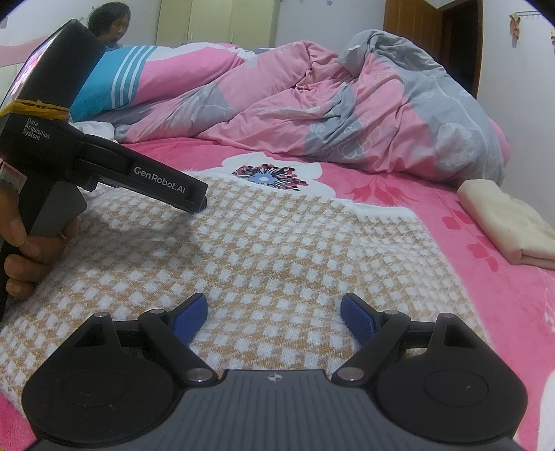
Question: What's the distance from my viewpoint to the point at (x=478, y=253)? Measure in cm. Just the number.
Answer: 28.7

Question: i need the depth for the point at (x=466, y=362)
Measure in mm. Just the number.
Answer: 52

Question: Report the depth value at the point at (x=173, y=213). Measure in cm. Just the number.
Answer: 19.3

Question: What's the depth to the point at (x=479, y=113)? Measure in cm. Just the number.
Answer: 46.1

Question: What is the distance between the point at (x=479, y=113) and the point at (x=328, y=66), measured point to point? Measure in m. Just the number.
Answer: 0.447

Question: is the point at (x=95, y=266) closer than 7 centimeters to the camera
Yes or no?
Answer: No

